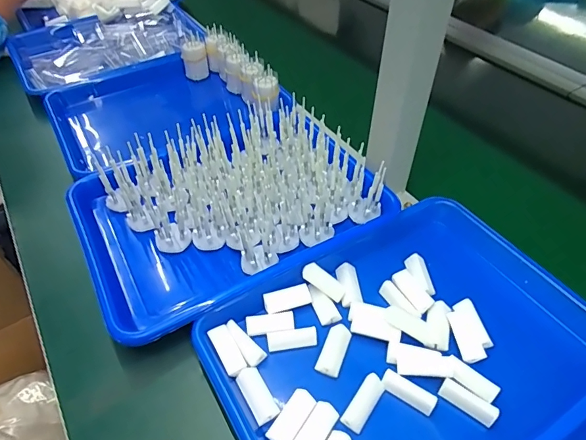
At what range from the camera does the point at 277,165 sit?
1.824 ft

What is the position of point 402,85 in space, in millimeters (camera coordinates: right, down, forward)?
(111, -135, 424)

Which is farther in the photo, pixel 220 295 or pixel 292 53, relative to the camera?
pixel 292 53

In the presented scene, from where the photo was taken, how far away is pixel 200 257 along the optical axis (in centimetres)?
46.2

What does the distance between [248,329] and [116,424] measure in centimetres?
13.6

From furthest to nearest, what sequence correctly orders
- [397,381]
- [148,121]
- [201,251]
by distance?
[148,121], [201,251], [397,381]

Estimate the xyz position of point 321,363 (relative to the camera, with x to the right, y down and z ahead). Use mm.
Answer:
(26, 129, 375)

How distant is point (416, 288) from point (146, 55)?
607 mm

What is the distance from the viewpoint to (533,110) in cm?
108.2

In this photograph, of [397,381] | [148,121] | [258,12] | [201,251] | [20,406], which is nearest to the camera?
[397,381]

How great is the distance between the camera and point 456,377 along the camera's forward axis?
356mm

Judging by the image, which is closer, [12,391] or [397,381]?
[397,381]

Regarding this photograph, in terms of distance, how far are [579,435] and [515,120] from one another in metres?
0.96

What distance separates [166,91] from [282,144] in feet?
0.95

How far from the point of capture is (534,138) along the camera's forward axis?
1128mm

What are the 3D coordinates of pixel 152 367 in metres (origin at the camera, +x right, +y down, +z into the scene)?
(-0.129, 0.135, 0.386)

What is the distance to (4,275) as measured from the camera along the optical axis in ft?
1.92

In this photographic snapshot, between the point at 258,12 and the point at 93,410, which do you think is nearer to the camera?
the point at 93,410

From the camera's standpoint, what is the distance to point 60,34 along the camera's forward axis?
0.84 m

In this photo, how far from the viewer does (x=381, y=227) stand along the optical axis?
468 mm

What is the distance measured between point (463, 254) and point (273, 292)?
22.2 centimetres

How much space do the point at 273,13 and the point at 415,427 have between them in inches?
42.81

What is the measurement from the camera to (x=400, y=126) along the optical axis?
1.511ft
